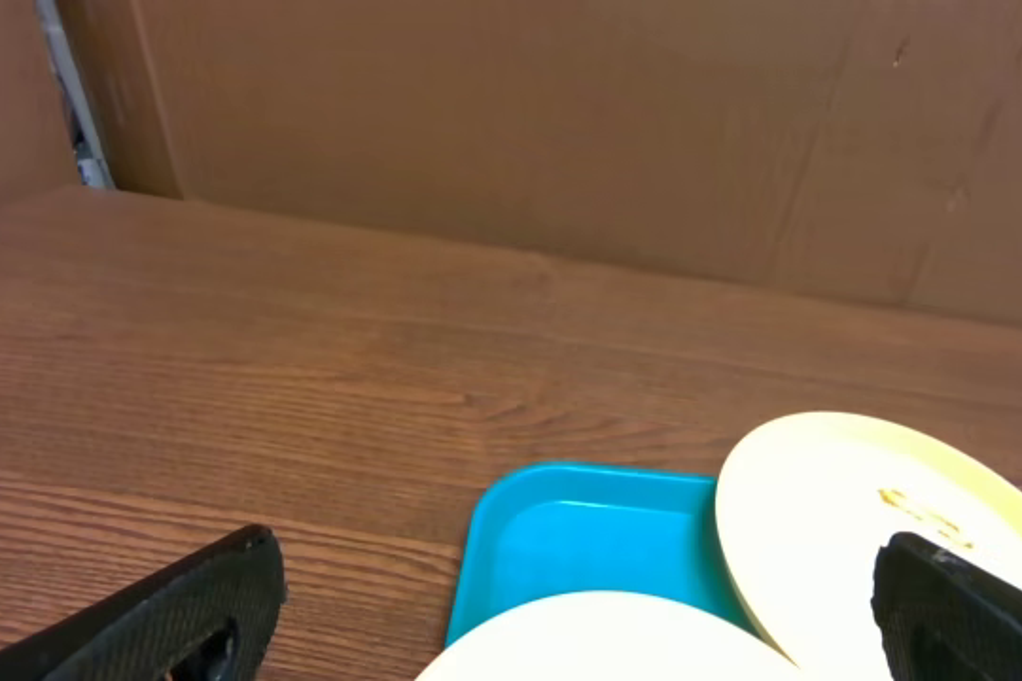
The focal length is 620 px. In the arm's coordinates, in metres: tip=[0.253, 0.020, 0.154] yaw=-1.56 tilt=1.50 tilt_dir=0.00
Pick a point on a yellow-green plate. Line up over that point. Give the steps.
Yellow-green plate: pixel (862, 530)
Where the gripper would land: below the image
Error right in the image ≈ 0.170 m
Error up in the image ≈ 0.159 m
Image right, in the arm's axes = (cos(yaw), sin(yaw)) = (cos(-1.56), sin(-1.56)) = (0.011, -1.000)
Image up, in the arm's axes = (-sin(yaw), cos(yaw)) = (1.000, 0.011)
Move = error right · image right + error up · image up = 0.170 · (0.011, -1.000) + 0.159 · (1.000, 0.011) = (0.161, -0.168) m
New position = tip + move = (0.253, 0.020) + (0.161, -0.168) = (0.414, -0.148) m
Distance to move = √(0.161² + (-0.168)²) = 0.233 m
Lined up before moving (within 0.02 m)? 0.233 ≥ 0.02, so no
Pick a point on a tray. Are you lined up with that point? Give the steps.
Tray: pixel (578, 540)
Where the gripper would land: below the image
Error right in the image ≈ 0.024 m
Error up in the image ≈ 0.151 m
Image right, in the arm's axes = (cos(yaw), sin(yaw)) = (cos(-1.56), sin(-1.56)) = (0.011, -1.000)
Image up, in the arm's axes = (-sin(yaw), cos(yaw)) = (1.000, 0.011)
Move = error right · image right + error up · image up = 0.024 · (0.011, -1.000) + 0.151 · (1.000, 0.011) = (0.151, -0.022) m
New position = tip + move = (0.253, 0.020) + (0.151, -0.022) = (0.404, -0.002) m
Distance to move = √(0.151² + (-0.022)²) = 0.153 m
Lined up (within 0.02 m)? 0.153 ≥ 0.02, so no
